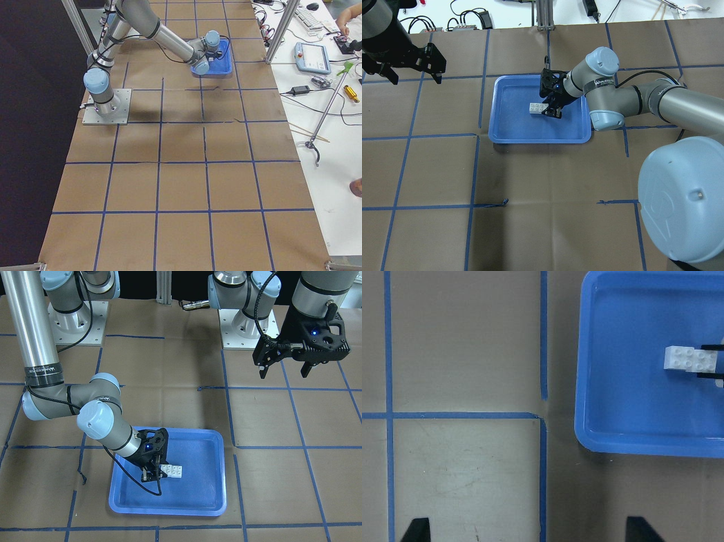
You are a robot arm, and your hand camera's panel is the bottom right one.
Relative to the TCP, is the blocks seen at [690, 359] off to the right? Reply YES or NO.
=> YES.
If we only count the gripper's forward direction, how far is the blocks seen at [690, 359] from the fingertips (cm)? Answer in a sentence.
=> Only counting the approach direction, the blocks seen at [690, 359] is forward of the fingertip plane by 30 centimeters.
